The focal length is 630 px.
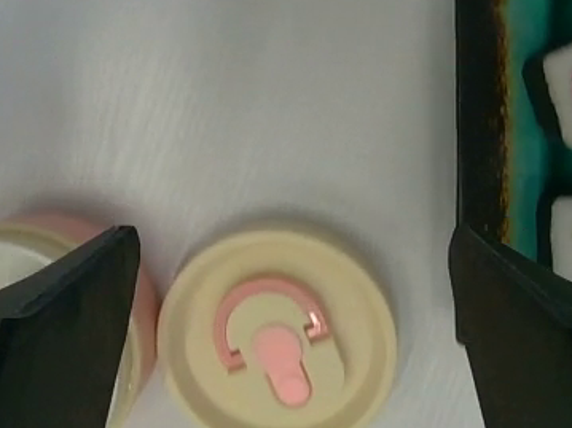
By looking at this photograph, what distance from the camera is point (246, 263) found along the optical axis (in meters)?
0.299

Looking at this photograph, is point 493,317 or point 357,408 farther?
point 357,408

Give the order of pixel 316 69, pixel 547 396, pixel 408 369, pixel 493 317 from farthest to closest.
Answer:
pixel 408 369 → pixel 316 69 → pixel 493 317 → pixel 547 396

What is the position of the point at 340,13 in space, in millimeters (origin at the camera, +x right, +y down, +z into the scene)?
(25, -94, 284)

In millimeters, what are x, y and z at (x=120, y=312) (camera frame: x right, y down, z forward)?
(-36, 21, 138)

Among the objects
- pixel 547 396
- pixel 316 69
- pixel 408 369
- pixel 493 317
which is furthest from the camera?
pixel 408 369

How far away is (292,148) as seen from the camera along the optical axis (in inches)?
11.77

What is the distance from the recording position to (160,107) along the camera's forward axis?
0.993 feet

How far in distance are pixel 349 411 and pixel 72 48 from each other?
0.221 m

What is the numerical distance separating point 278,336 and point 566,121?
160 millimetres

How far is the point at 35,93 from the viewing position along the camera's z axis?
0.308 meters

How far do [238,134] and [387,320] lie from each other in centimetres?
11.2

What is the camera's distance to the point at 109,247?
0.130 meters

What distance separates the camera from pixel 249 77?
0.294 metres

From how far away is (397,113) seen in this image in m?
0.290

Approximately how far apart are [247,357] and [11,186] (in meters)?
0.147

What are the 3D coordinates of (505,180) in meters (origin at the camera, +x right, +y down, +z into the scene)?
(0.098, -0.015, 0.275)

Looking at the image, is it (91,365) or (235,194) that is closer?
(91,365)

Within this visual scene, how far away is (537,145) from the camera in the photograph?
27.4 cm

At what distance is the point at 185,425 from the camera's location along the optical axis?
334mm

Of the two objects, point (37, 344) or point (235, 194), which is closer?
point (37, 344)

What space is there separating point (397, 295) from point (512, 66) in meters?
0.120

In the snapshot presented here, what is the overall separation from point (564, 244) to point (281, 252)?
0.408 feet
